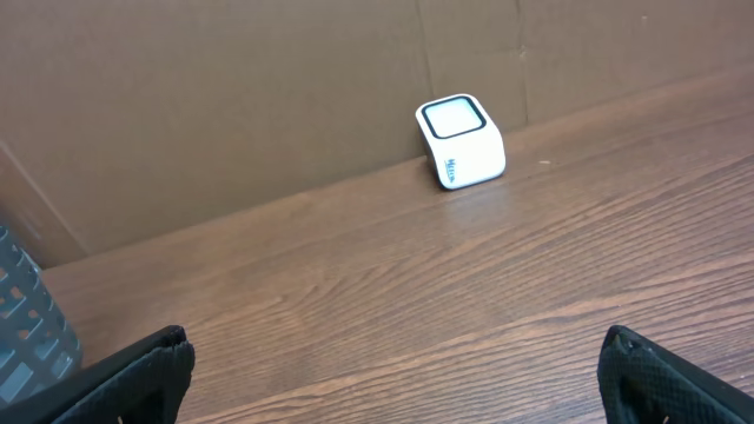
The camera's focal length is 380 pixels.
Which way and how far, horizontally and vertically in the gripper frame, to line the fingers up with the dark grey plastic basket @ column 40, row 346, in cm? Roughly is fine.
Left: 27 cm, then down: 15 cm.
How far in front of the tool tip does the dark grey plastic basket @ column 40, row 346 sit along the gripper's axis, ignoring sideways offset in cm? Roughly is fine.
Approximately 15 cm.
